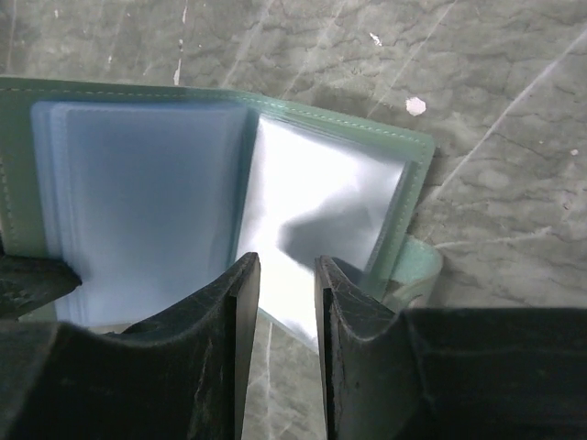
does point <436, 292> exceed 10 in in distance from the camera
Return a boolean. false
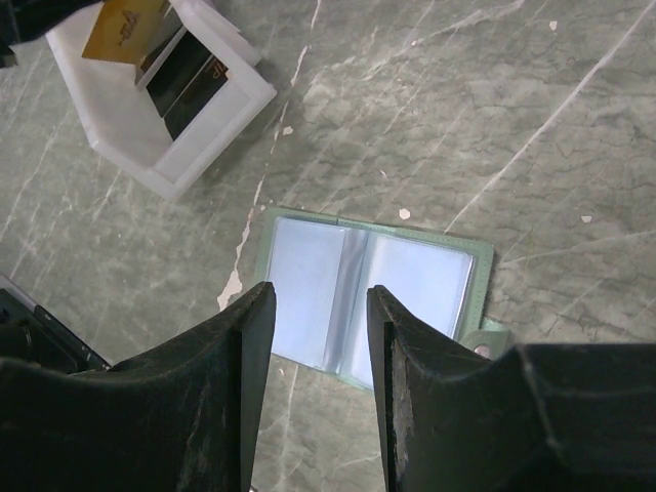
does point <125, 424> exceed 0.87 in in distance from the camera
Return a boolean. true
